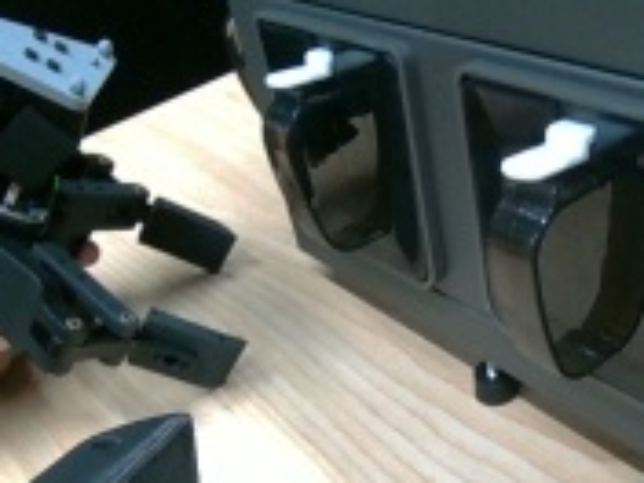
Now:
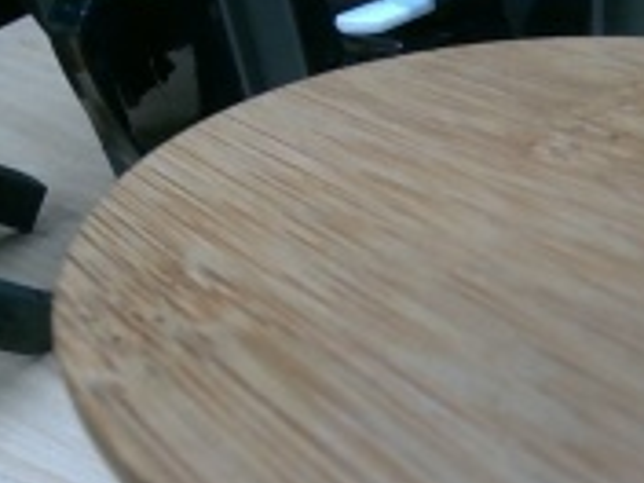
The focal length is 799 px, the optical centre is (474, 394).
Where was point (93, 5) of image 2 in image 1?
[302, 111]
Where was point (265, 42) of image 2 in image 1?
[440, 153]
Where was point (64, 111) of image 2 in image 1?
[256, 163]
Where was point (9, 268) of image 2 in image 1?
[197, 306]
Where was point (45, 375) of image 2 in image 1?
[214, 404]
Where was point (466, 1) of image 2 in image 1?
[615, 153]
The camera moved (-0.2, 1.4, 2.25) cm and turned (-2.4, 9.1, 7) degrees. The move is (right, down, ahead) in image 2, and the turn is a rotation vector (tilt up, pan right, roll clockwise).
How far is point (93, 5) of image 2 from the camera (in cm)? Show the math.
Match in image 1: (302, 111)
Lens distortion: small
Without the rotation = (302, 111) rotated by (2.4, -9.1, -7) degrees = (121, 89)
Shift in y = 89 − 5 = 84 px
Pixels from centre = 89 − 394 = -305 px
Depth = (focal length × move down − pixels from centre × move ahead) / shift = (799 × 1.4 − (-305) × 2.25) / 84 = (1118.6 − (-686.25)) / 84 = 1804.85 / 84 = 21.5 cm
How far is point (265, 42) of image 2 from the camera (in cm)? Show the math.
Match in image 1: (440, 153)
Lens distortion: small
Without the rotation = (440, 153) rotated by (2.4, -9.1, -7) degrees = (277, 124)
Shift in y = 124 − 42 = 82 px
Pixels from centre = 124 − 394 = -270 px
Depth = (focal length × move down − pixels from centre × move ahead) / shift = (799 × 1.4 − (-270) × 2.25) / 82 = (1118.6 − (-607.5)) / 82 = 1726.1 / 82 = 21.0 cm
